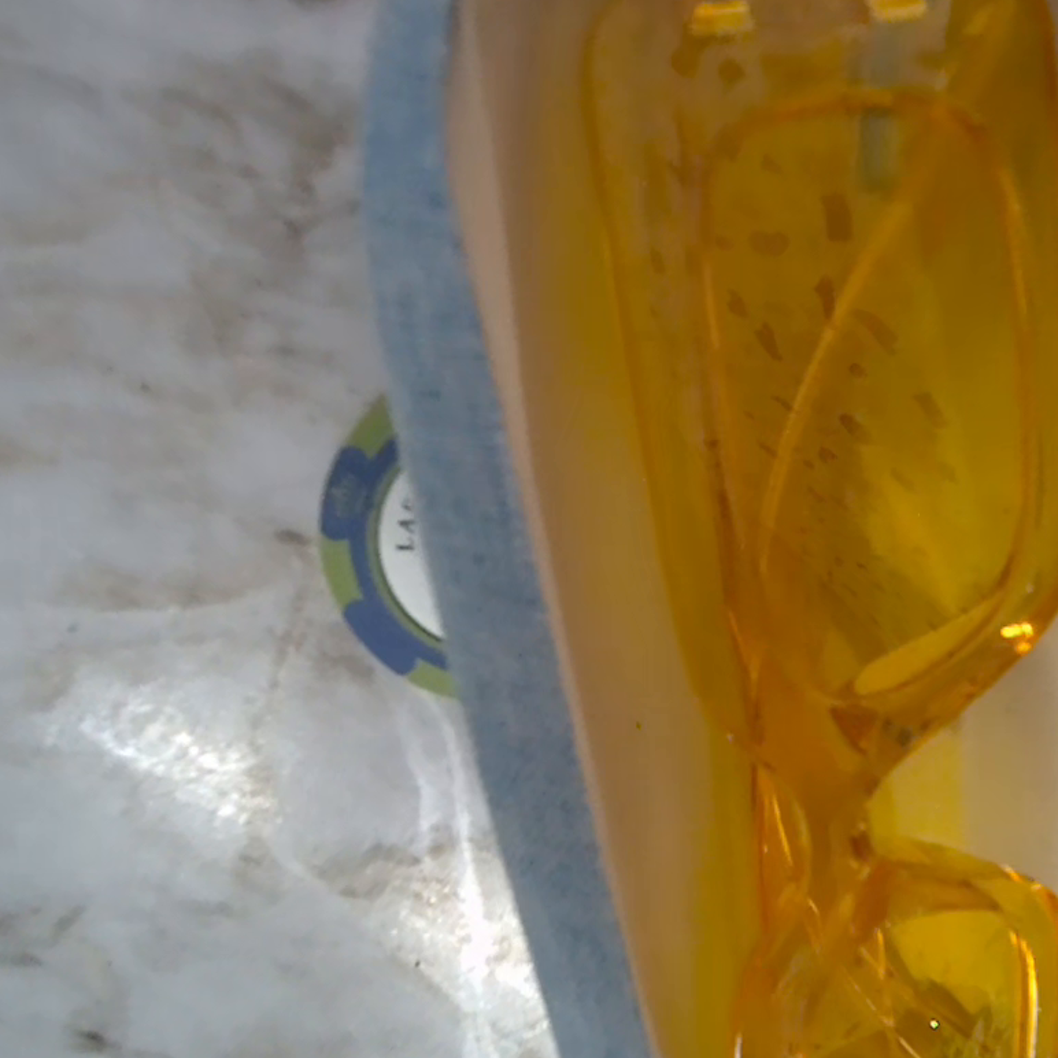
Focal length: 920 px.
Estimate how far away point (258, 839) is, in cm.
13.0
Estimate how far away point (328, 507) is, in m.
0.12
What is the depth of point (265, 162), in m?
0.10
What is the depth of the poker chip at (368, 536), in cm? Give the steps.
Actual span ~ 2.9 cm
Opposite edges: (347, 436), (399, 675)
Span in the image = sqrt((399 - 347)**2 + (675 - 436)**2) = 245 px
Distance from the camera = focal length * actual span / span in the image = 920 * 2.9 / 245 = 10.9 cm
